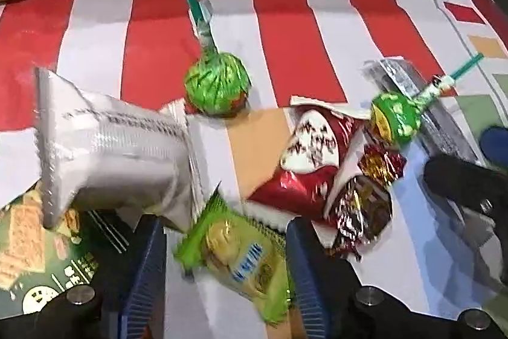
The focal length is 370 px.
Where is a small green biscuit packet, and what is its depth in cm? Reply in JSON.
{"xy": [238, 257], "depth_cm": 11.2}
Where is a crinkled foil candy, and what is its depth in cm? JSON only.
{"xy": [362, 205], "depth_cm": 12.4}
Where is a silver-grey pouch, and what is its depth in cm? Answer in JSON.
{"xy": [115, 154], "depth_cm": 10.1}
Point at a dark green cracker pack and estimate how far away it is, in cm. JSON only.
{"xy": [12, 260], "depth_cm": 10.1}
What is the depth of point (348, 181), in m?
0.130
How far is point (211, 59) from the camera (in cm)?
14.0
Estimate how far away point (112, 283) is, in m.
0.079
